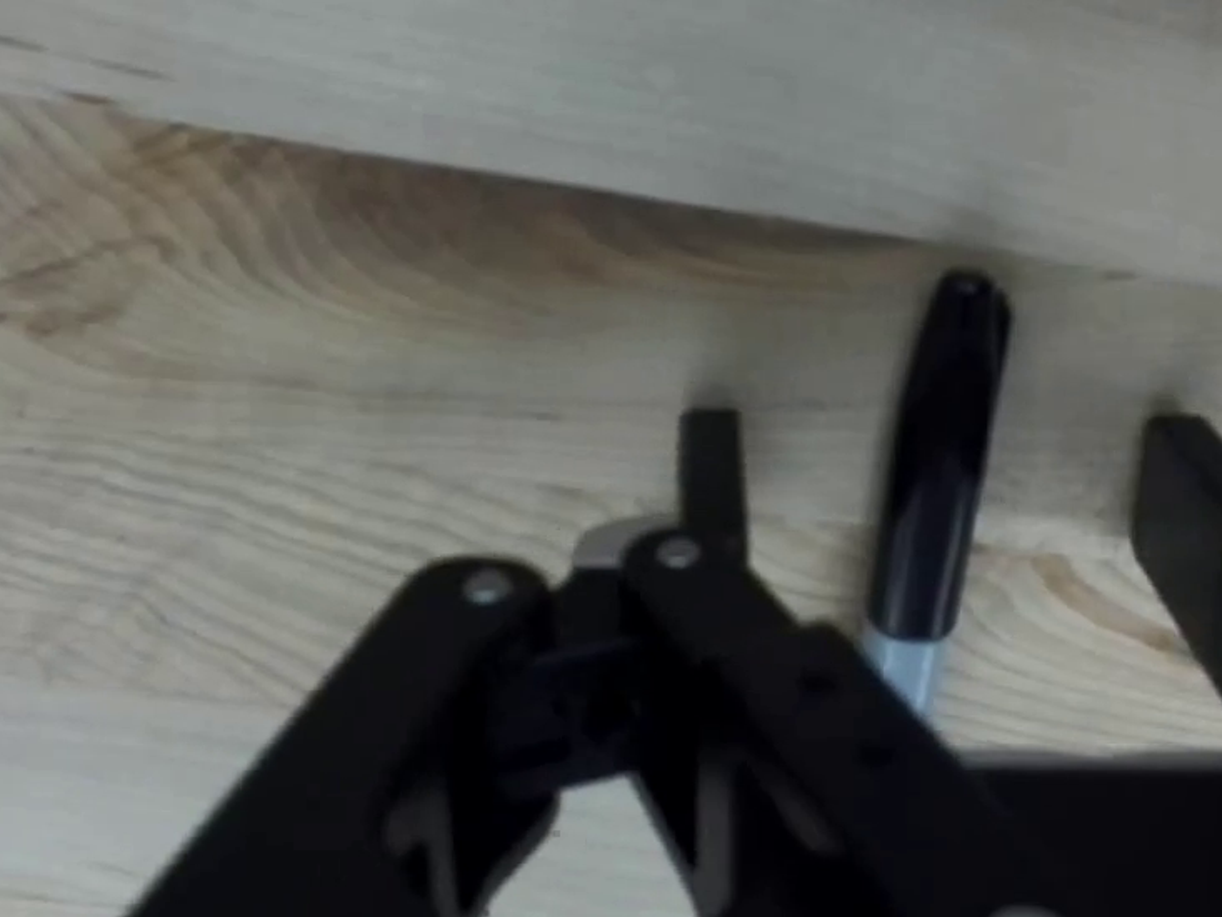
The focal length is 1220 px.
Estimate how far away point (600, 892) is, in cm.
19.5
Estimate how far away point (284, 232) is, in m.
0.153
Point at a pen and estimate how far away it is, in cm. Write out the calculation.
Pixel: (926, 556)
Edge pixels: (884, 481), (980, 498)
Span in pixels = √((980 - 884)² + (498 - 481)²) = 97 px
True span ≈ 1.3 cm
Distance = focal length × true span / span in pixels = 1220 × 1.3 / 97 = 16.4 cm
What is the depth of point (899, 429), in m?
0.162
